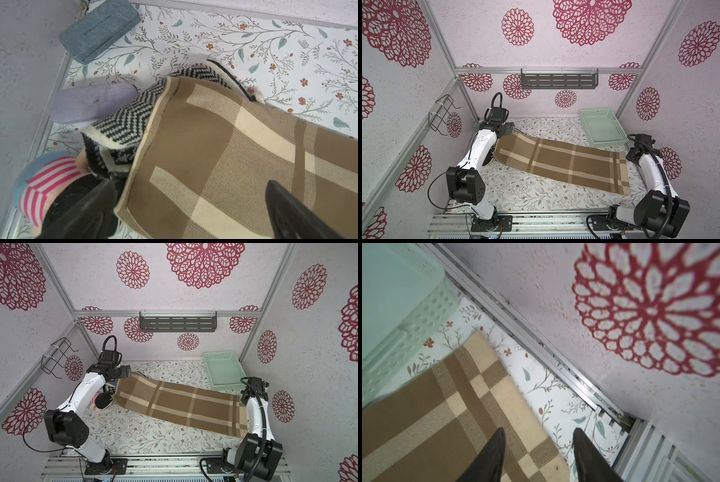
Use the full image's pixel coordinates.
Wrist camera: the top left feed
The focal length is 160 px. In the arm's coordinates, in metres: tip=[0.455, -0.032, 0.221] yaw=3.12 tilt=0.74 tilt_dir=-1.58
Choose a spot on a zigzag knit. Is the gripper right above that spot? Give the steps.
Zigzag knit: at (128, 114)
Spot straight below the gripper: (196, 159)
Offset right in the image ~ -0.094 m
Offset up in the image ~ 0.064 m
Image right, in the arm's axes = (cos(yaw), sin(yaw)) = (cos(3.12), sin(3.12)) = (-1.000, 0.022)
Image up, in the arm's axes = (-sin(yaw), cos(yaw)) = (-0.022, -1.000)
Move = offset right * image right + offset up * image up = -0.094 * (-1.000, 0.022) + 0.064 * (-0.022, -1.000) = (0.093, -0.066) m
New position = tip + move = (0.455, -0.032) + (0.093, -0.066) = (0.548, -0.098) m
Distance to move = sqrt(0.093**2 + (-0.066)**2) = 0.114 m
Lined up (within 0.02 m)? 0.114 >= 0.02, so no
